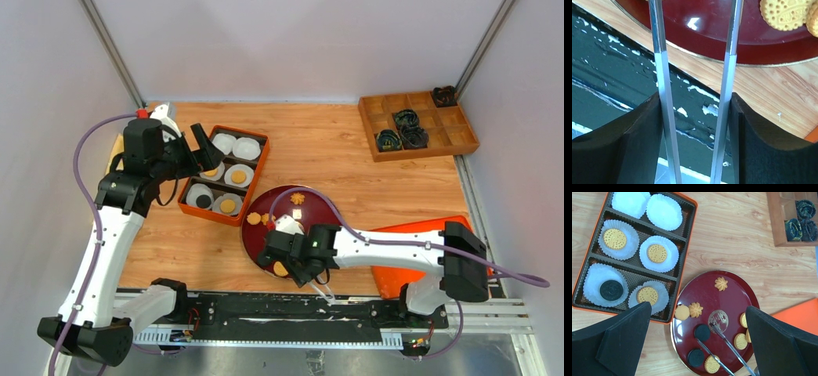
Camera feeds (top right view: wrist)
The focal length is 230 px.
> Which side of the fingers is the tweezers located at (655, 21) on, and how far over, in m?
0.019 m left.
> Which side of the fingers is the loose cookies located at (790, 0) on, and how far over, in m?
0.074 m right.
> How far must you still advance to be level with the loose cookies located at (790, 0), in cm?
7.8 cm.
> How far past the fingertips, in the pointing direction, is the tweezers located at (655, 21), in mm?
9 mm.
